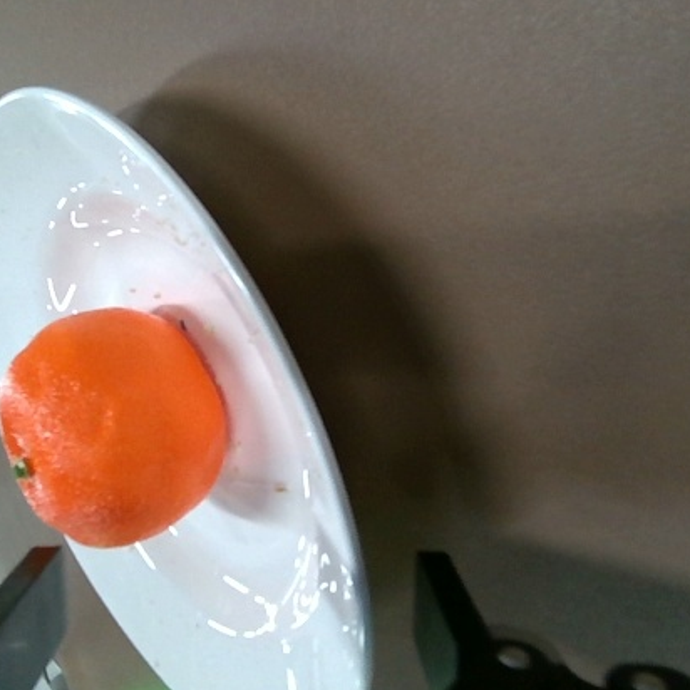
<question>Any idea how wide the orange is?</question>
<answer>2.5 inches.</answer>
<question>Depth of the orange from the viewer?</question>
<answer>6.8 inches.</answer>
